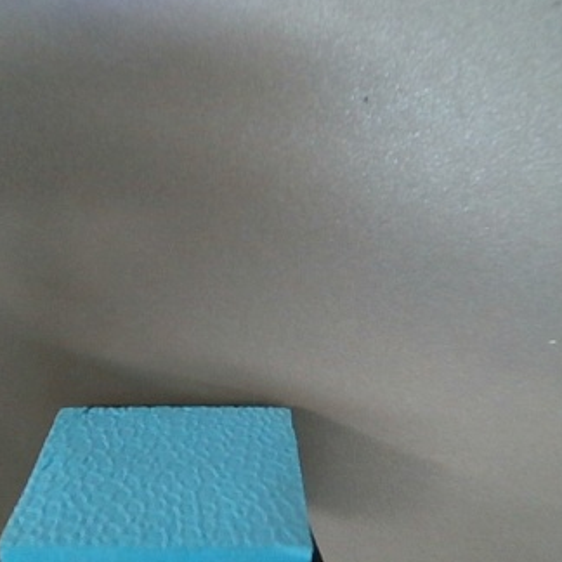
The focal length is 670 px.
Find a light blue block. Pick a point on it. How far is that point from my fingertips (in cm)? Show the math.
Where the fingertips would meet: pixel (168, 543), depth: about 16.4 cm
Light blue block: pixel (156, 543), depth: about 12.3 cm
Forward = object depth - fingertip depth = 12.3 - 16.4 = -4.1 cm
Right of the fingertips: about 0.1 cm
Down from the fingertips: about -1.5 cm
Total distance = sqrt(forward^2 + right^2 + down^2) = sqrt((-4.1)^2 + 0.1^2 + (-1.5)^2) = 4.4 cm
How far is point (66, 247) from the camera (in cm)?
16.4
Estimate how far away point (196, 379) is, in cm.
17.2
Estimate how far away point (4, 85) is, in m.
0.15
